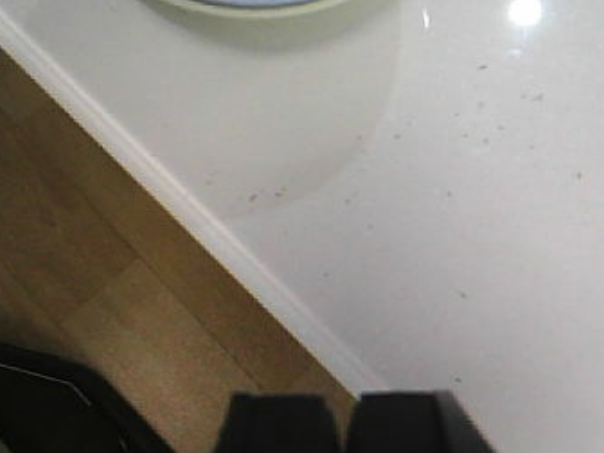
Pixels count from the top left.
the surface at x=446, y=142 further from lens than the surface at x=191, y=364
No
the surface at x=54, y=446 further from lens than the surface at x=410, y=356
Yes
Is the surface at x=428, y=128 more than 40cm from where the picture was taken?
No
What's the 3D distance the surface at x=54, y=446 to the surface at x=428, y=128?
The distance from the surface at x=54, y=446 to the surface at x=428, y=128 is 74.3cm.
